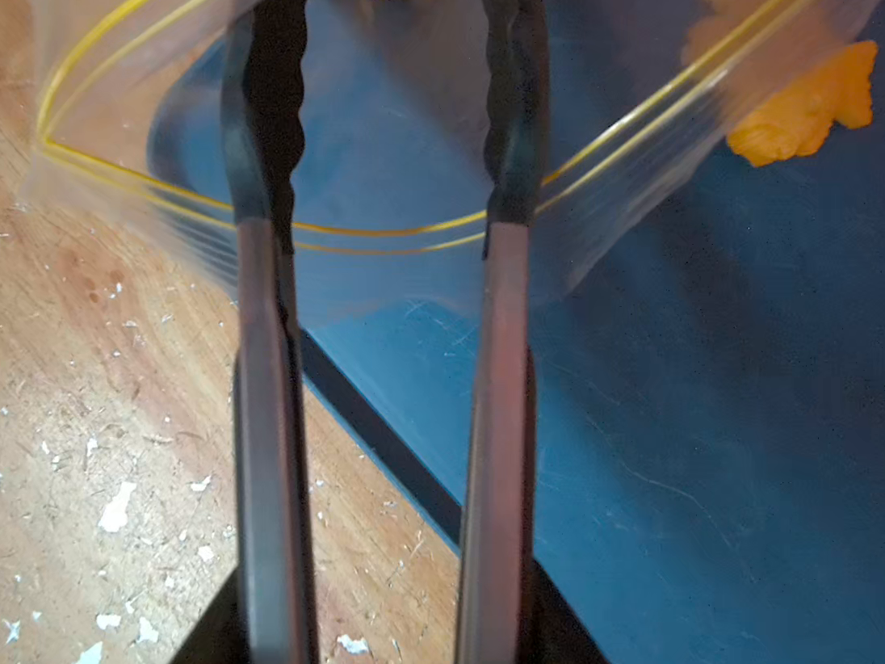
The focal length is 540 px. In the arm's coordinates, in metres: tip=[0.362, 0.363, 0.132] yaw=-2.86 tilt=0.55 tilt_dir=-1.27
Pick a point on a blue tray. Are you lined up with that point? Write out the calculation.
Blue tray: at (859, 523)
Going straight down, the gripper lands at: (394, 455)
Error right in the picture ≈ 0.172 m
Error up in the picture ≈ -0.023 m
Picture right, in the arm's axes = (cos(yaw), sin(yaw)) = (cos(-2.86), sin(-2.86)) = (-0.961, -0.278)
Picture up, in the arm's axes = (-sin(yaw), cos(yaw)) = (0.278, -0.961)
Move = error right × picture right + error up × picture up = 0.172 × (-0.961, -0.278) + (-0.023) × (0.278, -0.961) = (-0.172, -0.026) m
New position = tip + move = (0.362, 0.363) + (-0.172, -0.026) = (0.190, 0.337) m
Length of the move = √((-0.172)² + (-0.026)²) = 0.174 m
Lined up (within 0.02 m)? 0.174 ≥ 0.02, so no
